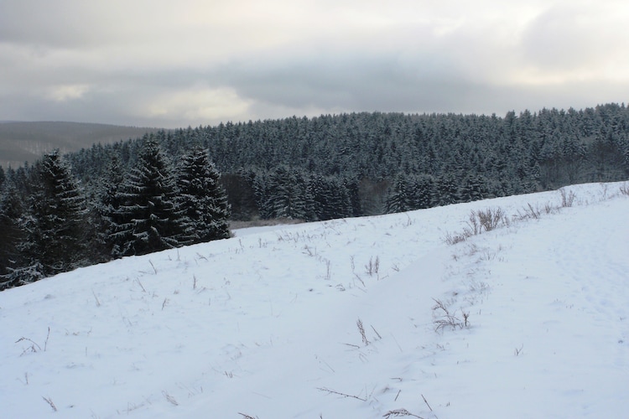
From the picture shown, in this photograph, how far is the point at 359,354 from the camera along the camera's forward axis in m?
4.96

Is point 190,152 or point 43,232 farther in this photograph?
point 190,152

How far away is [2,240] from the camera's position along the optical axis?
109 ft

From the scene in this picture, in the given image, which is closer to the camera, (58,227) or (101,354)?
(101,354)

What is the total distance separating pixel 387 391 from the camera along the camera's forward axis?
11.5ft

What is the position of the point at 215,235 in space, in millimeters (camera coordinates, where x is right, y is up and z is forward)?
(-7066, -1878, 26984)

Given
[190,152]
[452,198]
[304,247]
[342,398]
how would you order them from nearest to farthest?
[342,398]
[304,247]
[190,152]
[452,198]

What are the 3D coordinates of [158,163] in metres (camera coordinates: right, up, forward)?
(-10.09, 2.97, 24.62)

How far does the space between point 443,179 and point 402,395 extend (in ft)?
263

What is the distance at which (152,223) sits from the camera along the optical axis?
2419 centimetres

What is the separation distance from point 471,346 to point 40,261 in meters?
26.0

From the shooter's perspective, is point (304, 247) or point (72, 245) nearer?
point (304, 247)

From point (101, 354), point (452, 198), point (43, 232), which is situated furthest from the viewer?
point (452, 198)

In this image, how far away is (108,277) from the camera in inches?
440

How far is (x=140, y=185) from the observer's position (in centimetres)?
2395

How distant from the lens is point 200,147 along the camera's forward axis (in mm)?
27000

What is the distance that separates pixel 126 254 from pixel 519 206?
23.1 meters

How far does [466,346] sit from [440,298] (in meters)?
2.08

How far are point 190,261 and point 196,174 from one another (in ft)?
53.5

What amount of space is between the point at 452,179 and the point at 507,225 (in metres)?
70.8

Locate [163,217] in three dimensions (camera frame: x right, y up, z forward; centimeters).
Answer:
(-982, -52, 2477)

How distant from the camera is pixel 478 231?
12148 millimetres

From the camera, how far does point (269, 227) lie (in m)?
45.1
